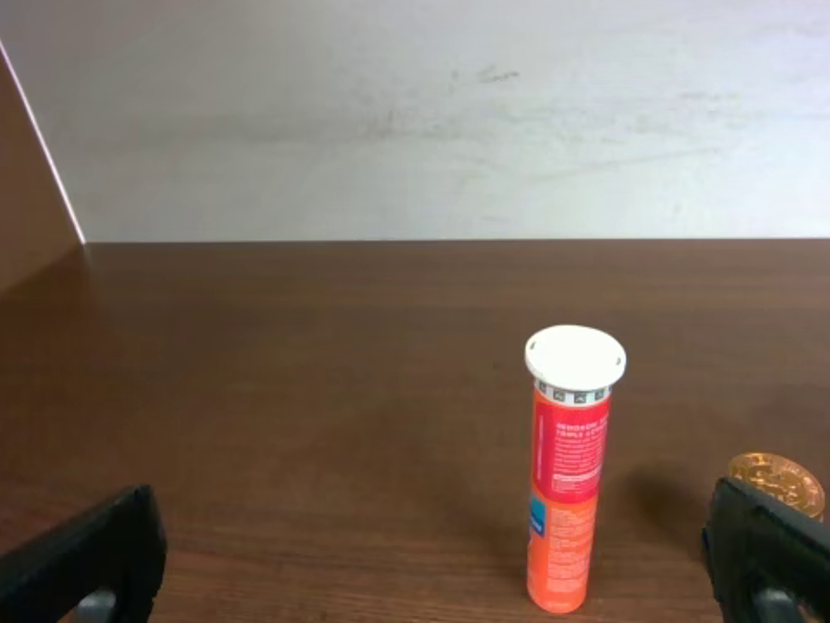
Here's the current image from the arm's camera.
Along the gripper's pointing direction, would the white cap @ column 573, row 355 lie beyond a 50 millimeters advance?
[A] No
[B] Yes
B
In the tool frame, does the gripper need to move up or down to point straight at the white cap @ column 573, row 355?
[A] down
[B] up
A
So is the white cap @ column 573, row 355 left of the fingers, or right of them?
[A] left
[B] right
B
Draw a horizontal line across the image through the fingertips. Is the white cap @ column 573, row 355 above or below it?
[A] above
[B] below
A
